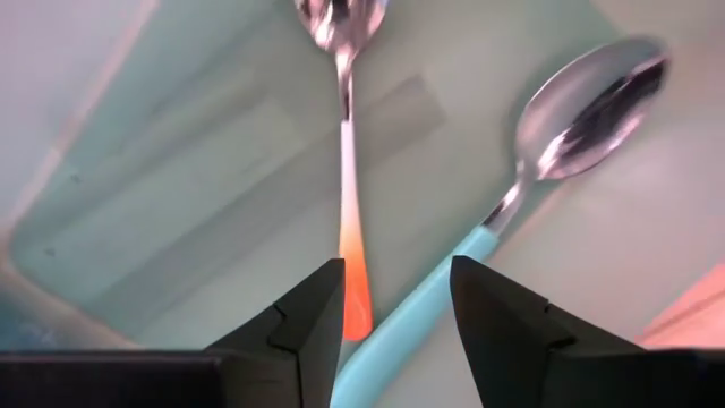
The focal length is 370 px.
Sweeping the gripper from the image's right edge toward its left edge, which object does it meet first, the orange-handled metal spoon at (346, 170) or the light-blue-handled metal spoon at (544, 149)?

the light-blue-handled metal spoon

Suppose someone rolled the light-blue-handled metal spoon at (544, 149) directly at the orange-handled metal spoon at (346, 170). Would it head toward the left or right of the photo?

left

